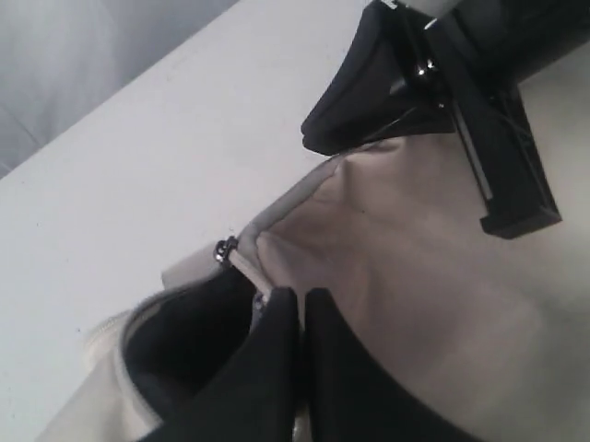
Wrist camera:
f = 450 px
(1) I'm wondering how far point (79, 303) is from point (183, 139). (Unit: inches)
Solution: The distance of point (183, 139) from point (79, 303) is about 7.9 in.
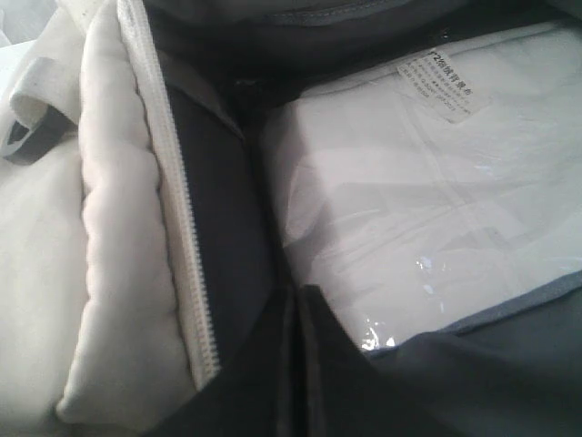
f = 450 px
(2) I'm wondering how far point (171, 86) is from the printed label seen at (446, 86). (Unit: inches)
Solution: The distance of the printed label seen at (446, 86) from point (171, 86) is about 5.9 in.
